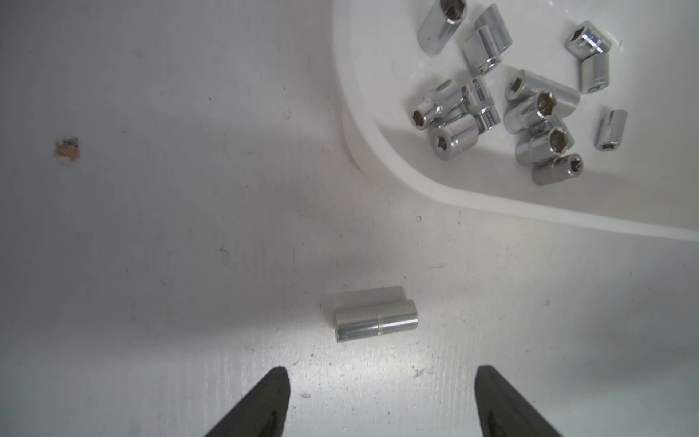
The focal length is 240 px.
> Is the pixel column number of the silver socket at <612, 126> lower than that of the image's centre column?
no
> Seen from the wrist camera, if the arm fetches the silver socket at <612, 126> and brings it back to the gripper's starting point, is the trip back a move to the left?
yes
